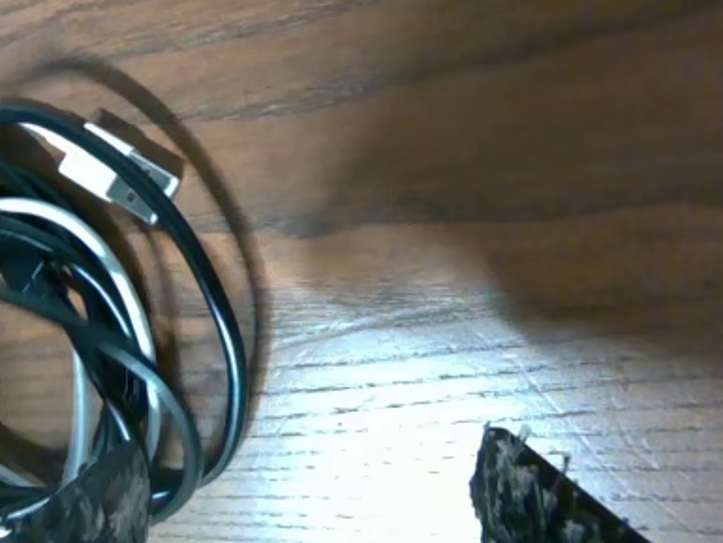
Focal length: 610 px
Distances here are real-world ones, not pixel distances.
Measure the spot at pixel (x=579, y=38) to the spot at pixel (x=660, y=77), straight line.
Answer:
1.5 cm.
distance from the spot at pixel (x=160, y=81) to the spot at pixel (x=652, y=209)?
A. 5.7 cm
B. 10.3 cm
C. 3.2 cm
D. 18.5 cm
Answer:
B
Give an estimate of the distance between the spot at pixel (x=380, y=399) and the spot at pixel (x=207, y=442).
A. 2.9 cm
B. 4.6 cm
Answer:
B
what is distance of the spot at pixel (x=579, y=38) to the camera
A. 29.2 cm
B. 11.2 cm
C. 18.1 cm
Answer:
B
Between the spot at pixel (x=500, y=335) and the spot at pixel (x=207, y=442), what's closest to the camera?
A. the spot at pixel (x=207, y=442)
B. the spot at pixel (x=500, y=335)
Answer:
B
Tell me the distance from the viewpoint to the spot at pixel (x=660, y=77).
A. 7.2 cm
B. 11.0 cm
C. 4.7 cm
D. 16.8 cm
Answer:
B
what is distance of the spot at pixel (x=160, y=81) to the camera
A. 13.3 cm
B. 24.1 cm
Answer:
A
